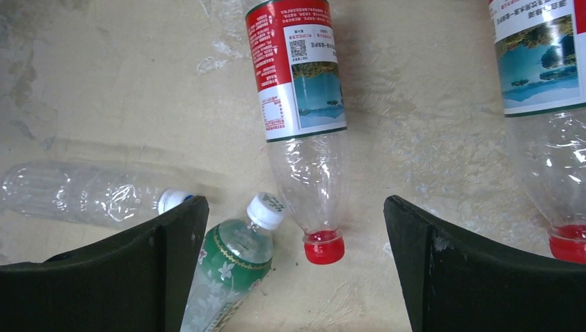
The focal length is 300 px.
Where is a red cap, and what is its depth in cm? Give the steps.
Location: (324, 241)
Edges: (305, 251), (343, 243)
Apparent span = sqrt((343 - 305)**2 + (251 - 243)**2) = 39 px
Actual span ~ 3.0 cm
Distance from the camera = focal length * actual span / apparent span = 300 * 3.0 / 39 = 23.1 cm
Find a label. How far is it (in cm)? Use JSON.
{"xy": [287, 24], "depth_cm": 19.1}
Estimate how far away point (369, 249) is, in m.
0.265
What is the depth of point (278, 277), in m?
0.297
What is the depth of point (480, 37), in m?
0.214
